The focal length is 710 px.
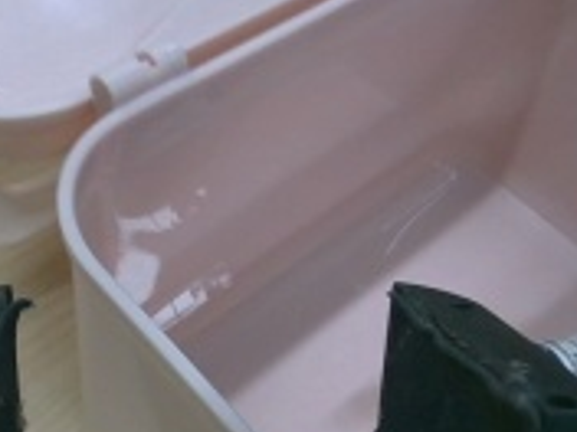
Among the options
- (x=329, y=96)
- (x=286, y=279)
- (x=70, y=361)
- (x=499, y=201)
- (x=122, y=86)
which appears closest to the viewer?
(x=122, y=86)

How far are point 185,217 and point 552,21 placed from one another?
0.16 meters

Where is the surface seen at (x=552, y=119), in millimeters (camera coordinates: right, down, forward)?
(99, -36, 304)

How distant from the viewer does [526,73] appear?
29.7 cm

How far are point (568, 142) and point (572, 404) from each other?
24.5cm

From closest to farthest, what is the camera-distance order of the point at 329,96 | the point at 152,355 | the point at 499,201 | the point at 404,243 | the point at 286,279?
the point at 152,355 < the point at 329,96 < the point at 286,279 < the point at 404,243 < the point at 499,201

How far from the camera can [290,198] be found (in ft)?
0.78

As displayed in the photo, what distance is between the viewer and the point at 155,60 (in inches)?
5.77

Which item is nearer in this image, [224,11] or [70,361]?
[224,11]

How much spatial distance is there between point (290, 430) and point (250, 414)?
0.01 m

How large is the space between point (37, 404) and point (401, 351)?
166 millimetres

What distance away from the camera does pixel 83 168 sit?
13.1 centimetres

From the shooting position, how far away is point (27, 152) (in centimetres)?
14.7

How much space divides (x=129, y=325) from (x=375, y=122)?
0.15m

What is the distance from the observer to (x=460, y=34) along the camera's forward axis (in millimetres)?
249

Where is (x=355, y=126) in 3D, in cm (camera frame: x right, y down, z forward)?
(1.9, -2.8, 23.6)

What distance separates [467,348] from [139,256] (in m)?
0.12

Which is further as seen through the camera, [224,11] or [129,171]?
[224,11]

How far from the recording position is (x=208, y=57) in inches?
6.44

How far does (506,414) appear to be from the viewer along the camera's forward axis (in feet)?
0.26

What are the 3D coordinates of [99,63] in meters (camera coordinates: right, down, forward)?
(-0.051, -0.041, 0.190)

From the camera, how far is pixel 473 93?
0.977 ft

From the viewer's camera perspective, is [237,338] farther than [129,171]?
Yes
